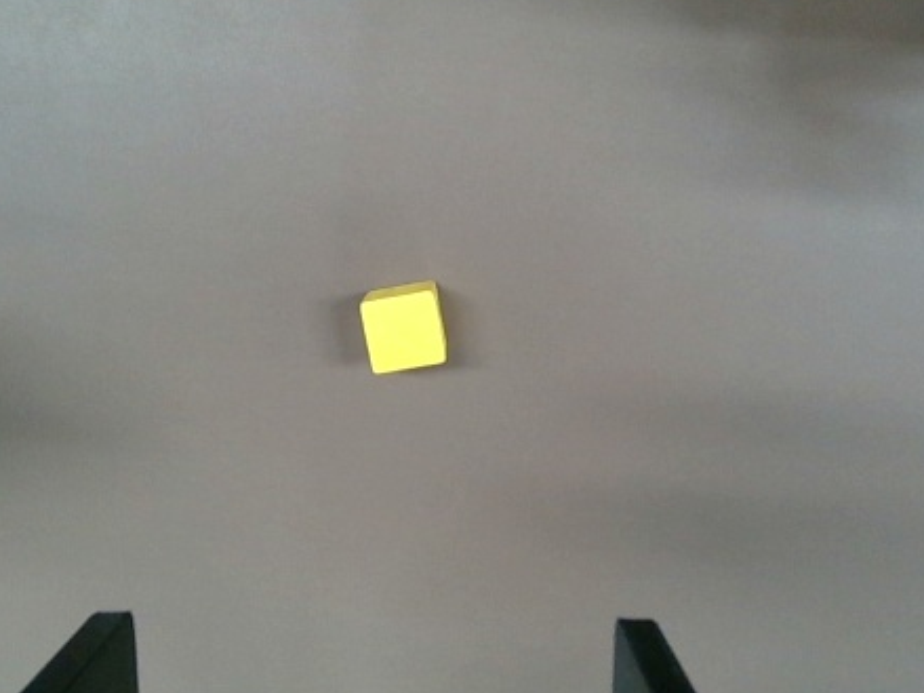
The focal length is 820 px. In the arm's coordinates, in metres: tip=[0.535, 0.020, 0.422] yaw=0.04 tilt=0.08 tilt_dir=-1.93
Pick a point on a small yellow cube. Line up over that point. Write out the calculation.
Small yellow cube: pixel (400, 317)
Going straight down, the gripper lands at: (431, 328)
Gap right in the picture ~ -0.019 m
Gap up in the picture ~ 0.008 m
Picture right, in the arm's axes = (cos(yaw), sin(yaw)) = (cos(0.04), sin(0.04)) = (0.999, 0.040)
Picture up, in the arm's axes = (-sin(yaw), cos(yaw)) = (-0.040, 0.999)
Move = gap right * picture right + gap up * picture up = -0.019 * (0.999, 0.040) + 0.008 * (-0.040, 0.999) = (-0.019, 0.007) m
Target = tip + move = (0.535, 0.020) + (-0.019, 0.007) = (0.516, 0.027) m
Length of the move = sqrt((-0.019)**2 + 0.007**2) = 0.02025 m
Lined up before moving (within 0.02 m)? 0.02025 >= 0.02, so no
